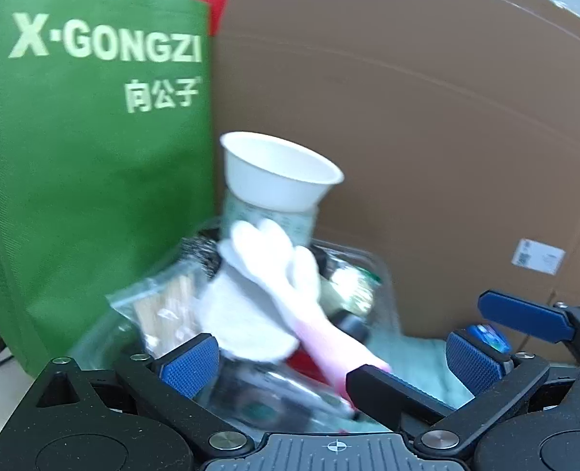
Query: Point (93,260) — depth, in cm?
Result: About 26.6 centimetres from the camera.
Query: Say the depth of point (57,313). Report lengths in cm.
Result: Roughly 22.7 centimetres.
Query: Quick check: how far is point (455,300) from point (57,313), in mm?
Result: About 468 millimetres apart.
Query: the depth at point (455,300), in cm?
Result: I'd estimate 45.7 centimetres.
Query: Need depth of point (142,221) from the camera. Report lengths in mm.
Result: Roughly 326 millimetres from the viewpoint.
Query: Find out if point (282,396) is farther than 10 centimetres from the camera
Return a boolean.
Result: true
